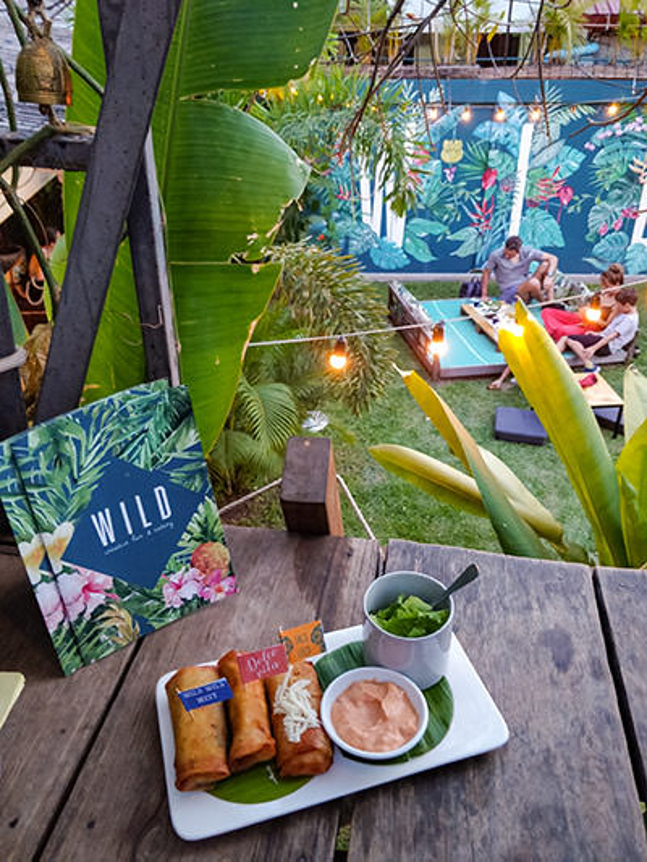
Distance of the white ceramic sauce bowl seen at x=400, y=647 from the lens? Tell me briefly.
About 740 mm from the camera.
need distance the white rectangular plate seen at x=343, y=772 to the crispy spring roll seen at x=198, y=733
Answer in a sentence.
It's about 118 mm.
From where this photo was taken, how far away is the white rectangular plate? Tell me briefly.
Looks like 701 mm.
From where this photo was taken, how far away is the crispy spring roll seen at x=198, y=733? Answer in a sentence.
It's roughly 715 mm from the lens.
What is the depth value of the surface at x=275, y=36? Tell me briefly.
Approximately 873 mm.
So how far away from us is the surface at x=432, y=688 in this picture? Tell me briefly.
Estimated at 766 mm.
